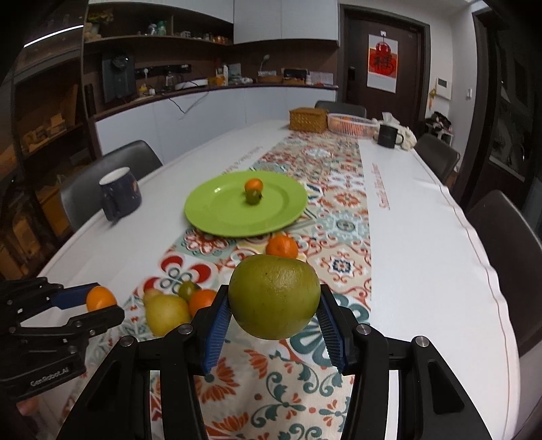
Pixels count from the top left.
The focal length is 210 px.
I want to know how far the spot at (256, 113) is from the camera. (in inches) The spot at (256, 113) sits about 73.6 in away.
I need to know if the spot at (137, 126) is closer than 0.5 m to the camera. no
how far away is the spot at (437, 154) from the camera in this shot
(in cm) Approximately 60.4 cm.
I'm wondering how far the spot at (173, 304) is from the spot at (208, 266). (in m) Around 0.096 m.
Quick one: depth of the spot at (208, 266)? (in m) 0.267 m or so.
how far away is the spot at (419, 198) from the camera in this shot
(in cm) Close to 42.3 cm.
